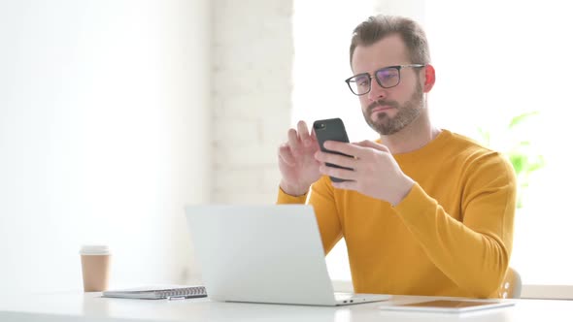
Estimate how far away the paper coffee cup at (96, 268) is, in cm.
308.1
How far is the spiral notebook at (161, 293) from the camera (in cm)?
278.6
